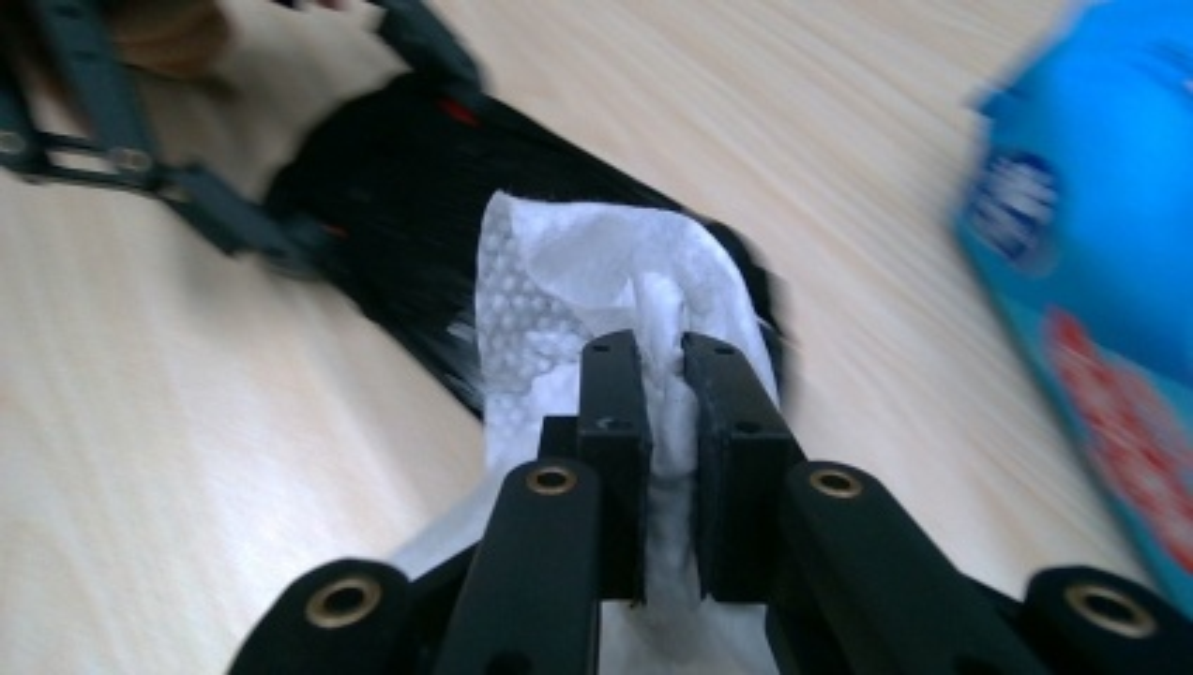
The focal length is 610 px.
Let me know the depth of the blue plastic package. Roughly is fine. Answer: 14 centimetres.
